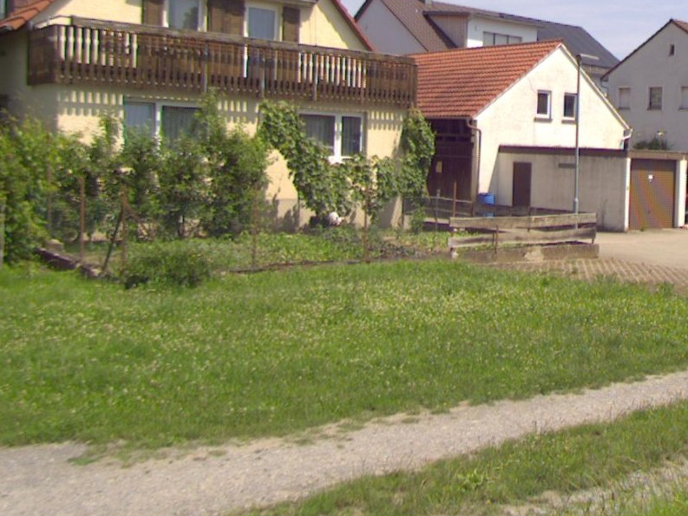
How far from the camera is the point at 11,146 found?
17834mm

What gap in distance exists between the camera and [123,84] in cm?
1960

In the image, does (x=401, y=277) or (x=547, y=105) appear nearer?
(x=401, y=277)

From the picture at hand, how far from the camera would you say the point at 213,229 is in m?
19.8

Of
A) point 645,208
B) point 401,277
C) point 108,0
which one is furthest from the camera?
point 645,208

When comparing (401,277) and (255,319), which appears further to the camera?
(401,277)

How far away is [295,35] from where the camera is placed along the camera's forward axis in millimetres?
23816

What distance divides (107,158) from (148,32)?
3.10 meters

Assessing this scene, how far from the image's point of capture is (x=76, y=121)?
19386mm

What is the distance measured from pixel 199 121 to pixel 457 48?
2050 centimetres

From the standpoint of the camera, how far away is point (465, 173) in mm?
30510

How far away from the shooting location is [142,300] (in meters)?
11.3

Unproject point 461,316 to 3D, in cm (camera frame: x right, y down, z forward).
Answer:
(132, 64, 964)

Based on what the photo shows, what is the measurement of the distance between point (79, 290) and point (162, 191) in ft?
23.0

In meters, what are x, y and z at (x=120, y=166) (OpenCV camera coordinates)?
(-4.30, -1.76, 18.08)

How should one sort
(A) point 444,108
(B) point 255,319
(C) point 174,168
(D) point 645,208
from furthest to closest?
1. (A) point 444,108
2. (D) point 645,208
3. (C) point 174,168
4. (B) point 255,319

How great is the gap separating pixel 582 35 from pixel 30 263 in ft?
150

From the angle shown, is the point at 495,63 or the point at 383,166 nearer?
the point at 383,166

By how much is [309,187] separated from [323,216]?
193 centimetres

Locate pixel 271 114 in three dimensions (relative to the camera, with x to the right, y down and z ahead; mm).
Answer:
(-1619, -3232, 20550)

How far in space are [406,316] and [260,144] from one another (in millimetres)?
11606

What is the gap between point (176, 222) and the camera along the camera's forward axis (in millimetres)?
20642

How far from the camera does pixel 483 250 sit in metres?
16.2
